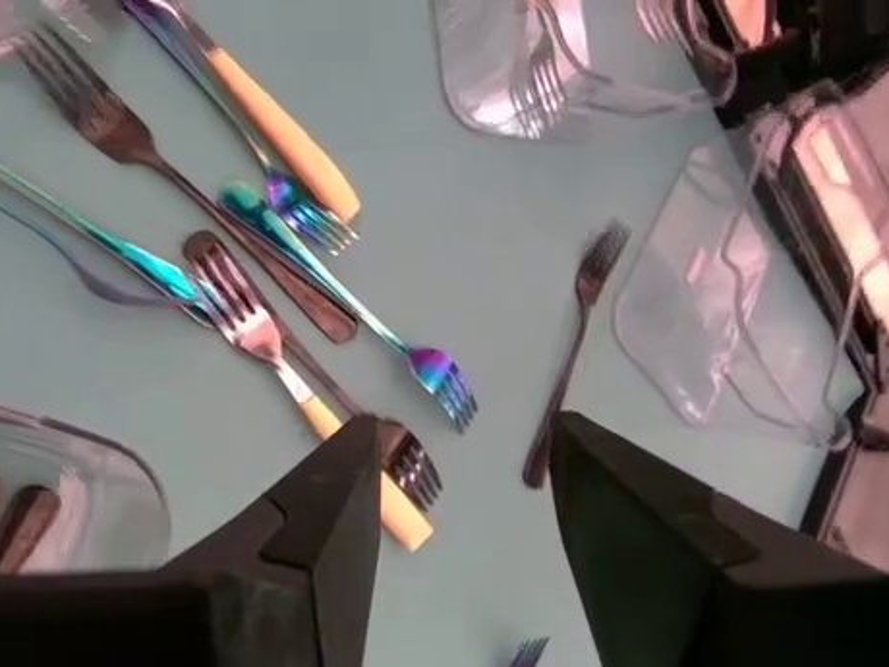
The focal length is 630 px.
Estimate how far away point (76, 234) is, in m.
0.287
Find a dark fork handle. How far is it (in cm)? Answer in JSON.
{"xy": [530, 463], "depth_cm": 42.6}
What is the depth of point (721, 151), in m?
0.582
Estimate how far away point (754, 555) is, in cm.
6.1
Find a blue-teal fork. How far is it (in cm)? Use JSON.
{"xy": [435, 370], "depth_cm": 37.1}
